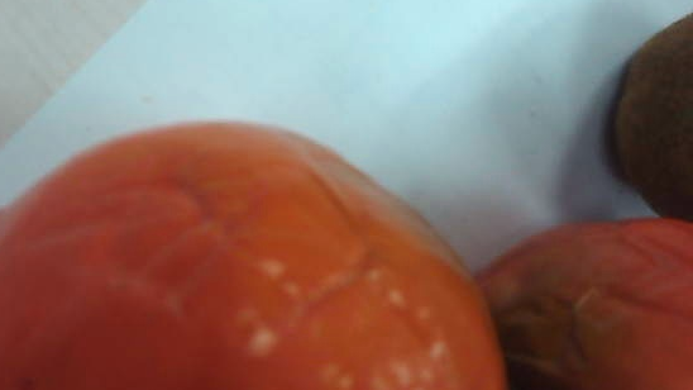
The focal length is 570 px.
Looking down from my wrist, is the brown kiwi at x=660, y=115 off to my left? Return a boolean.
false
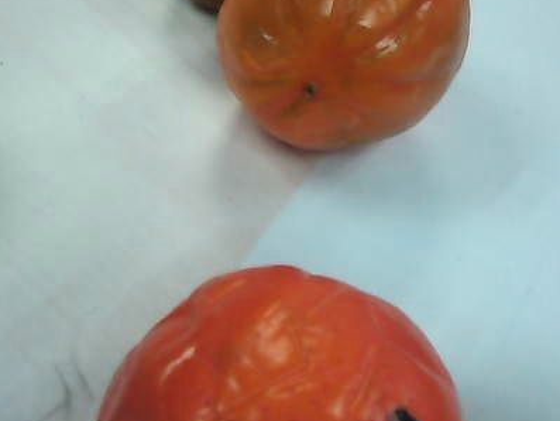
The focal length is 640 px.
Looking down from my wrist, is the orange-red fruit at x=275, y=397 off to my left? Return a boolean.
false
